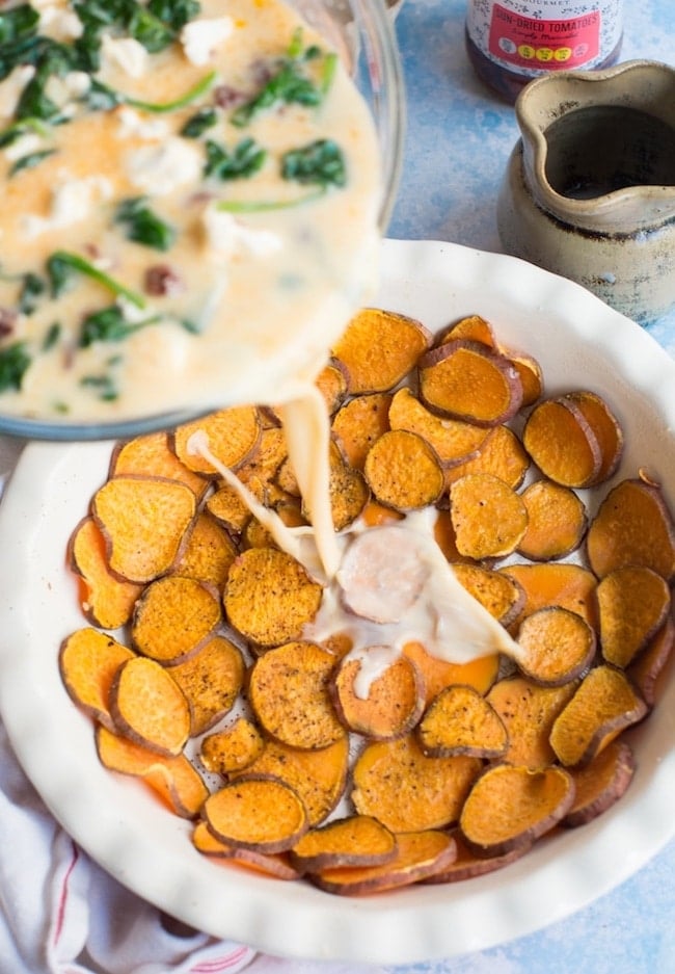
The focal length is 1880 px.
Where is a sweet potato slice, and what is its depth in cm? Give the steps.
Pixel: (395, 871)
Endpoints: (322, 889), (454, 845)
Apparent span = √((454 − 322)² + (889 − 845)²) = 139 px
Physical span ≈ 5.2 cm
Distance = focal length × physical span / apparent span = 1880 × 5.2 / 139 = 70.3 cm
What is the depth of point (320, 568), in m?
0.79
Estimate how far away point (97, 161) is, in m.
0.62
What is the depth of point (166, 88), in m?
0.63
